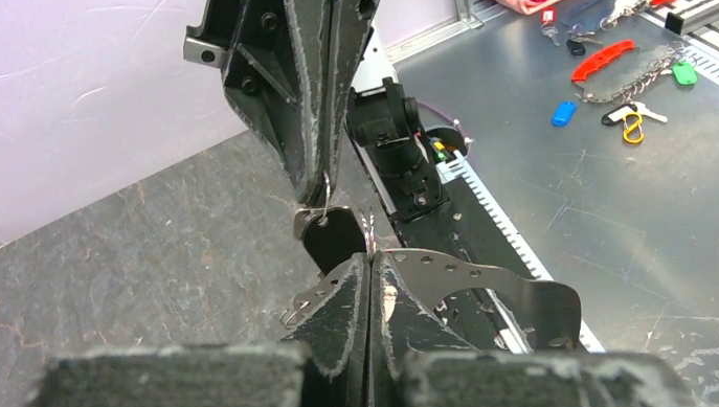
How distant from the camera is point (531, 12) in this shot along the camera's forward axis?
2.583 feet

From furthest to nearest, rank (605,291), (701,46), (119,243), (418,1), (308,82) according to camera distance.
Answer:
(418,1), (119,243), (701,46), (605,291), (308,82)

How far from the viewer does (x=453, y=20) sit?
85.6cm

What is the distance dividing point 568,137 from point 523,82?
0.143 metres

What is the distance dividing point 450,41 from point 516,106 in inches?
9.07

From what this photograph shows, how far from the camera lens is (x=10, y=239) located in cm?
89.2

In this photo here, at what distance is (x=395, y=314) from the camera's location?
95 mm

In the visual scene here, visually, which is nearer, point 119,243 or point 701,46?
point 701,46

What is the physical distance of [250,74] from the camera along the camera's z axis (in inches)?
8.09

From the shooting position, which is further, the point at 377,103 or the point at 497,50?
the point at 497,50

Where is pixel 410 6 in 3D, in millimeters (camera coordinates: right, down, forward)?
(95, -359, 822)

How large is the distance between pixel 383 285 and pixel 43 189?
3.123 ft

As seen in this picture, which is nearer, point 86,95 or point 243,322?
point 243,322

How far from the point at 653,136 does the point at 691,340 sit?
0.883 ft

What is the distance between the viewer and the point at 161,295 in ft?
2.137

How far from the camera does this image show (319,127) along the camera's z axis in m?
0.166

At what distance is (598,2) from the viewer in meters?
0.756

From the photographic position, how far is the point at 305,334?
85 mm

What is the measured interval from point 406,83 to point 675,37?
0.414 meters

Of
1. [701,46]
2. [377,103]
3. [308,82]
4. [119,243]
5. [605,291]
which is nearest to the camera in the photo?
[308,82]

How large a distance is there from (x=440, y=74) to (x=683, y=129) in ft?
1.225

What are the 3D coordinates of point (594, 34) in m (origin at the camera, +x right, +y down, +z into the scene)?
(0.380, -0.273, 0.710)

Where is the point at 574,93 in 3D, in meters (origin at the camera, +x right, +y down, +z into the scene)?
(0.313, -0.160, 0.646)
